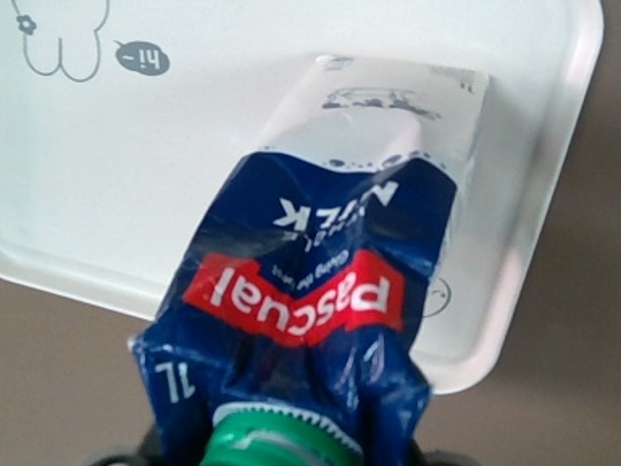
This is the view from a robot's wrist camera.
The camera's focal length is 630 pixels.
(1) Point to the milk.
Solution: (310,274)
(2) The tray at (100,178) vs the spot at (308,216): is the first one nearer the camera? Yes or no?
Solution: No
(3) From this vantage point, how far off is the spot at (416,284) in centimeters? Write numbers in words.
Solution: Thirteen centimetres
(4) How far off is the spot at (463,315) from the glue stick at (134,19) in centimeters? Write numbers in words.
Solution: Glue stick not found
